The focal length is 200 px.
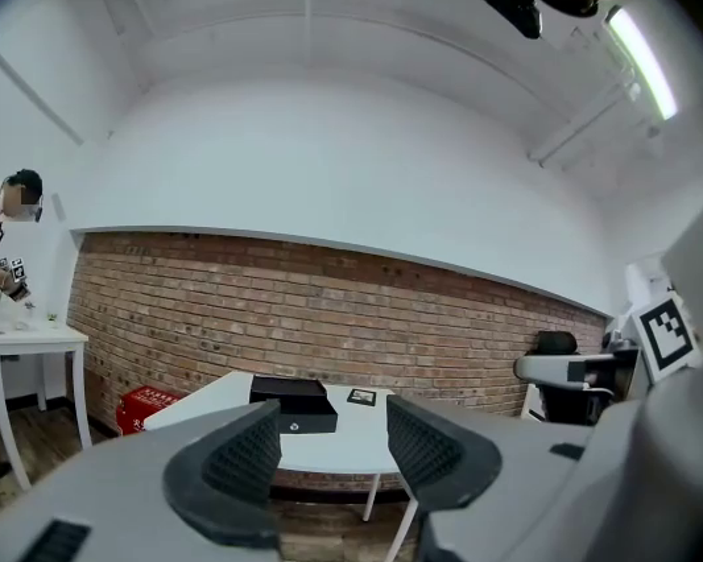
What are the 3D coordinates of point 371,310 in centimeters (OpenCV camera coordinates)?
(10.2, 15.0, 99.9)

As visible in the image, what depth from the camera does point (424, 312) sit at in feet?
3.439

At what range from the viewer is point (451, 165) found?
113.5 cm

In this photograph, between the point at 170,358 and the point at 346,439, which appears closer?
the point at 346,439

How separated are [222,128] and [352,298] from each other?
1.332m

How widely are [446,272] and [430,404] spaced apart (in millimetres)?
1158

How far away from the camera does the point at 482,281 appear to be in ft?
3.811

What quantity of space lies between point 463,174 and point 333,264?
1.023 m

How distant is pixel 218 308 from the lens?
2.838 ft

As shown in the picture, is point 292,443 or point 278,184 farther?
point 278,184

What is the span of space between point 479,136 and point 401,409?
78.73 inches

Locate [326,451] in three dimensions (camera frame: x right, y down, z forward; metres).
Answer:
(-0.050, 0.392, 0.361)

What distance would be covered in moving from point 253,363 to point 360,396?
529 millimetres

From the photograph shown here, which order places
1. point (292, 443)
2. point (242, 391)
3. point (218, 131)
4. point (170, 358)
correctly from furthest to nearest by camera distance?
1. point (218, 131)
2. point (170, 358)
3. point (242, 391)
4. point (292, 443)

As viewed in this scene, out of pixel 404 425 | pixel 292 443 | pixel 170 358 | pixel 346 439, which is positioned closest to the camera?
pixel 404 425

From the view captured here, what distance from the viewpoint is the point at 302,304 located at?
94.7 cm

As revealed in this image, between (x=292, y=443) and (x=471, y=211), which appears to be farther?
(x=471, y=211)

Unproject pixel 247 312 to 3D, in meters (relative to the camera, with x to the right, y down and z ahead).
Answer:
(-0.512, 0.149, 0.889)

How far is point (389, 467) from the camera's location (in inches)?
12.81

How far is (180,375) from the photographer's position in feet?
2.445

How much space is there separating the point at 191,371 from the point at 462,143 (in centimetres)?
222.8

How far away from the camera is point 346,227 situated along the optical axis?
919 millimetres

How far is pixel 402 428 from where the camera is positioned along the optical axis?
9.4 cm
